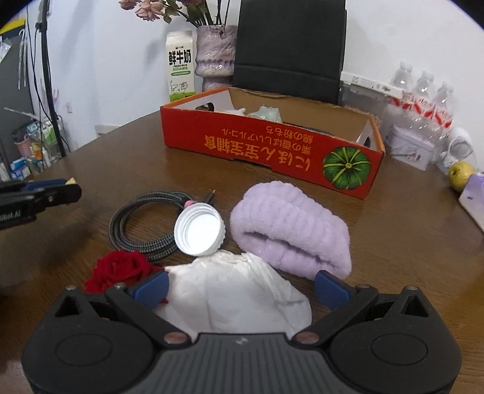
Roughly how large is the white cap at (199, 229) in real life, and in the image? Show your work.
True size: about 4.3 cm
Opposite edges: (195, 203), (203, 255)
Size in the image = sqrt((203 - 195)^2 + (255 - 203)^2) = 53 px
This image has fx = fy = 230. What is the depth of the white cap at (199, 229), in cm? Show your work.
Distance from the camera = focal length * true size / size in the image = 230 * 4.3 / 53 = 18.7 cm
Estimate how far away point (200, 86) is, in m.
0.567
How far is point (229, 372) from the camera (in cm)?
4.3
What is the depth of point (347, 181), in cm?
25.8
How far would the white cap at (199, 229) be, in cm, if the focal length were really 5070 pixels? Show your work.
Distance from the camera = focal length * true size / size in the image = 5070 * 4.3 / 53 = 411.3 cm
